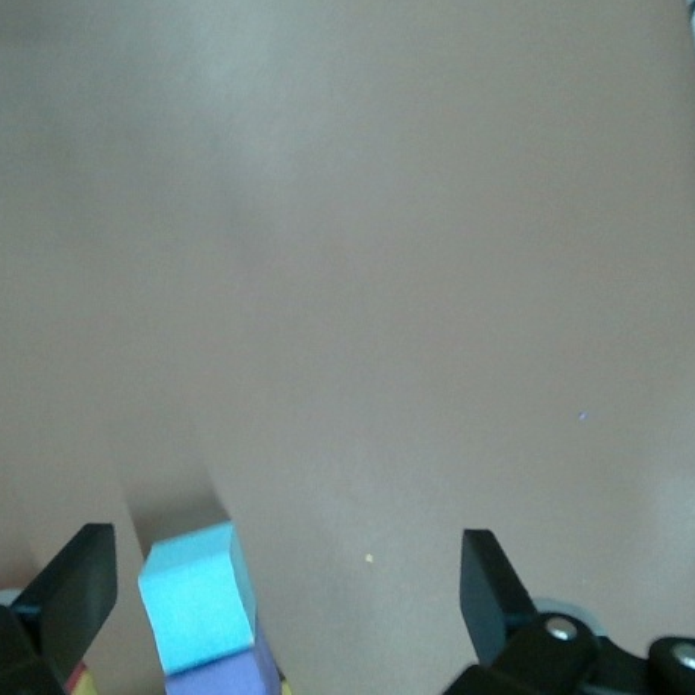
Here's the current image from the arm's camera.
Tell me the sideways distance I'd have to cover to line up with the light blue block at column 194, row 581. Answer in centimeters. Count right as positive.

-7.0

I want to know the distance between the gripper fingertips and the purple block at column 249, row 672. Answer in centimeters.

23.9

Which way, up or down in the wrist camera picture, should the jaws move so they point straight at the light blue block at column 194, row 581?

down

Going 10 cm along the direction the fingers point: short of the light blue block at column 194, row 581 still?

Yep.

